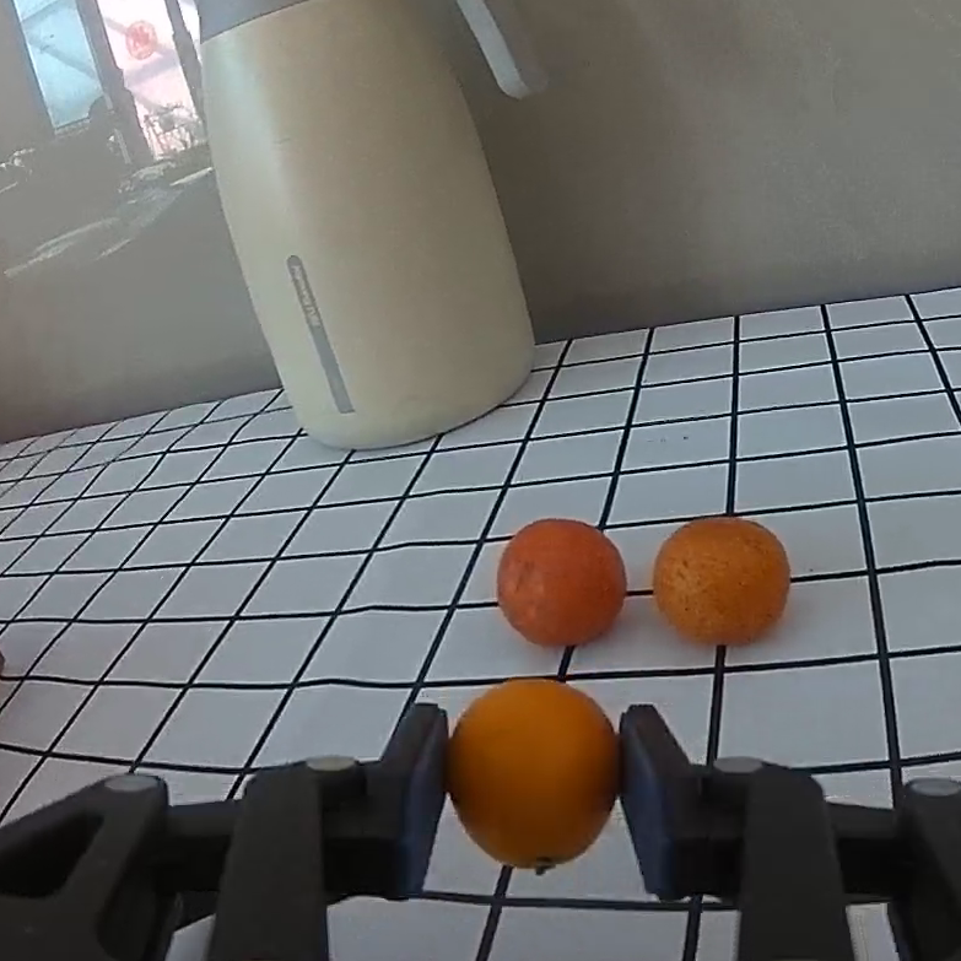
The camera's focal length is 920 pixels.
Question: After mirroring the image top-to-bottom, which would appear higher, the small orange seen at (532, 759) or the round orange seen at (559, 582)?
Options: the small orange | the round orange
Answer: the small orange

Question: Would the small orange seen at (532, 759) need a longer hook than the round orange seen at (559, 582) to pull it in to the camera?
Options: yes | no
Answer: no

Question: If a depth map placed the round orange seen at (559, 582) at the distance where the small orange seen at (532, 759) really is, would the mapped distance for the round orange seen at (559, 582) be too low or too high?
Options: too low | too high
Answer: too low

